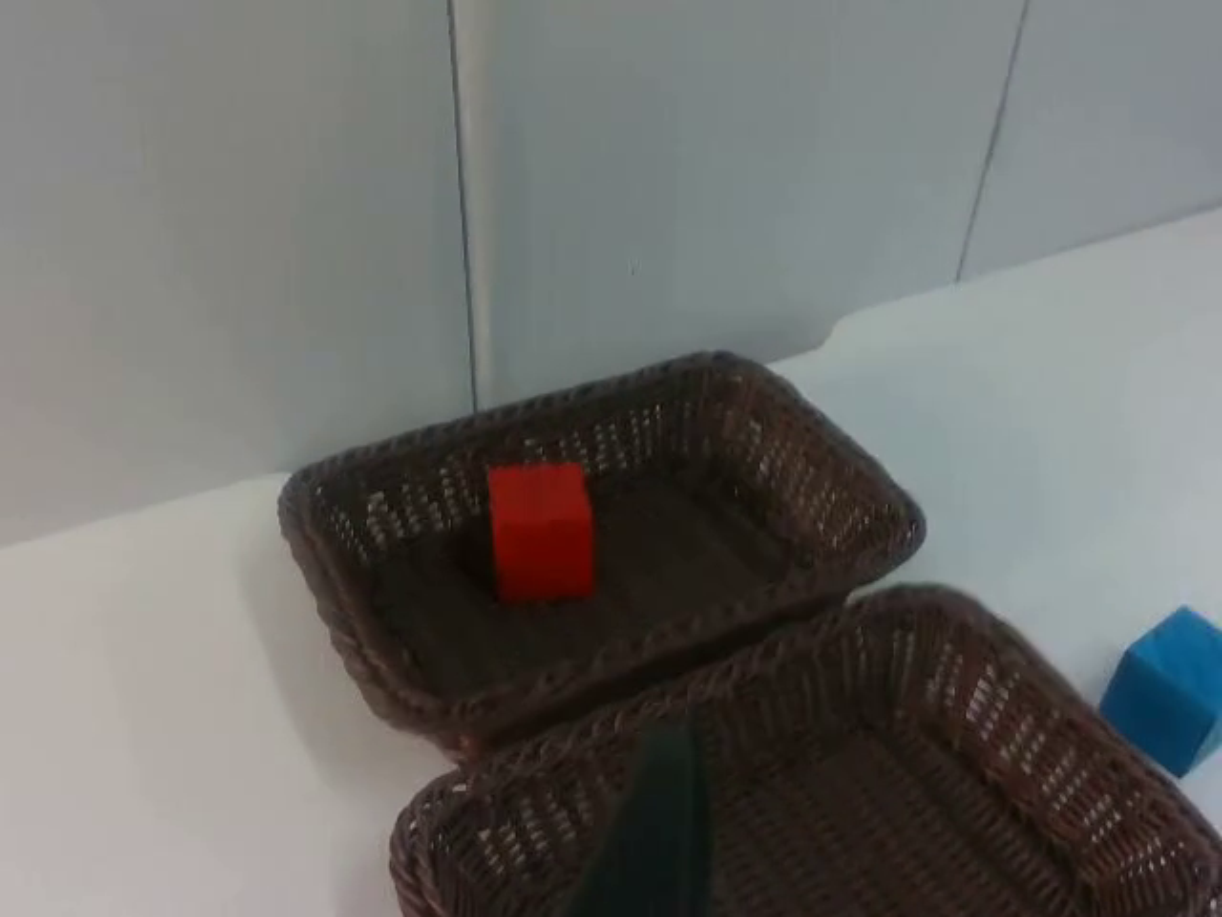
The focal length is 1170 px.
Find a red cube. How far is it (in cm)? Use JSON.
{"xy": [537, 501], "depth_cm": 58.6}
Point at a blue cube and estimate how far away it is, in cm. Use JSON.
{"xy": [1165, 692], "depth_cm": 54.6}
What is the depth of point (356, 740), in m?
0.556
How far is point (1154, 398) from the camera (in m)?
0.796
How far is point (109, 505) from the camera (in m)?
0.660
